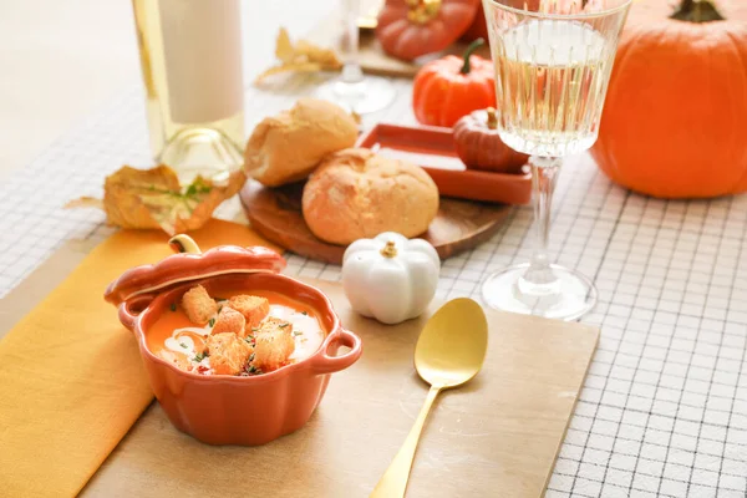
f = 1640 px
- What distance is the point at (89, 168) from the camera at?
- 1.282 m, roughly.
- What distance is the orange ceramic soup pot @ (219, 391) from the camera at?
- 0.917 m, roughly.
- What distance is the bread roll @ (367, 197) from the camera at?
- 1.127 m, roughly.
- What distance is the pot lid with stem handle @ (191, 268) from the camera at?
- 0.979 m, roughly.
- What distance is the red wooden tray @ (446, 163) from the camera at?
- 1.226 m, roughly.
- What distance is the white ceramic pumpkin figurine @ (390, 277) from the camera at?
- 1.034 m, roughly.
